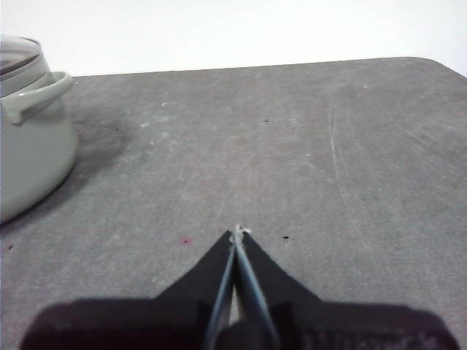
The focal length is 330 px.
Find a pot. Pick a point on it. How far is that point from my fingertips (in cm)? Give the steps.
Where the fingertips would meet: at (239, 237), depth ≈ 13.4 cm
Pot: at (29, 138), depth ≈ 30.7 cm
Forward = object depth - fingertip depth = 30.7 - 13.4 = 17.3 cm
Right of the fingertips ≈ -19.5 cm
Down from the fingertips ≈ -5.9 cm
Distance = √(forward² + right² + down²) = √(17.3² + (-19.5)² + (-5.9)²) = 26.7 cm
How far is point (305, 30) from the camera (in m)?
0.688
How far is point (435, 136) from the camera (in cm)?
42.6
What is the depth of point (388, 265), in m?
0.262
